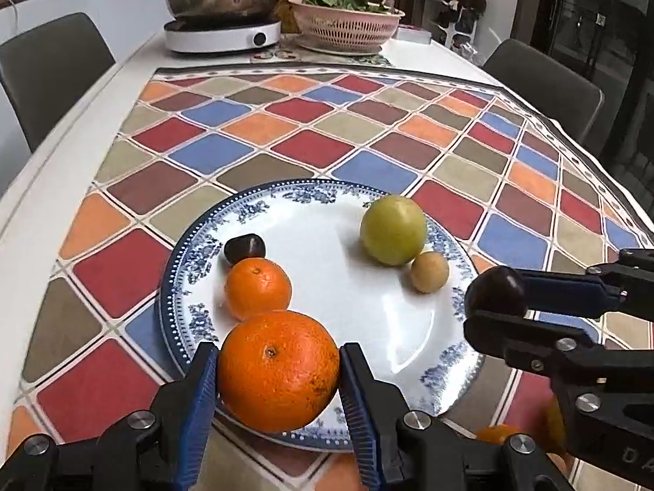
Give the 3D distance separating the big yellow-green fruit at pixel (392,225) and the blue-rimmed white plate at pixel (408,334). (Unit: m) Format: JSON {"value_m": 0.073}
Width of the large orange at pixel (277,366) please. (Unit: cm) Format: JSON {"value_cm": 3.8}
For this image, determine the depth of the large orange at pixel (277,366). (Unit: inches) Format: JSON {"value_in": 4.0}
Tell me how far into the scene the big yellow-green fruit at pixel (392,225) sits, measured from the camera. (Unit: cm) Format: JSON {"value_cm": 23.6}
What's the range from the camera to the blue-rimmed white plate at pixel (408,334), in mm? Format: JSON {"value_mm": 218}
